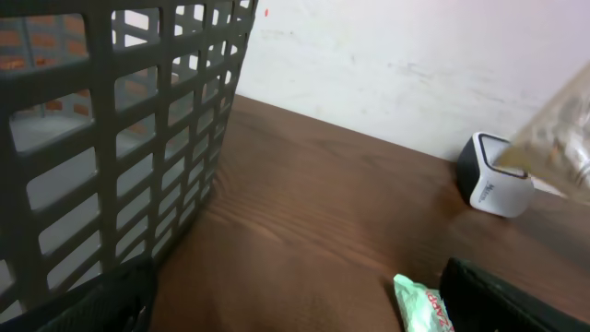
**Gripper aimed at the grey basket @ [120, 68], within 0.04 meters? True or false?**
False

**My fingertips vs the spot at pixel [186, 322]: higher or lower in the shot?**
Higher

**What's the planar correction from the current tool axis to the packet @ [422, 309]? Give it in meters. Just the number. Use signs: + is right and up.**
(0.111, -0.156)

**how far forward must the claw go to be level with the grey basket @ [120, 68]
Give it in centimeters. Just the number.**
3.7

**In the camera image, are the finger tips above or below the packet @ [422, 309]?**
Above

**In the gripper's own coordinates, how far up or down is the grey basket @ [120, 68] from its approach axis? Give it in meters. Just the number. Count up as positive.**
0.057

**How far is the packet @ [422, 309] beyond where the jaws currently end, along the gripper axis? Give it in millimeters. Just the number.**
109

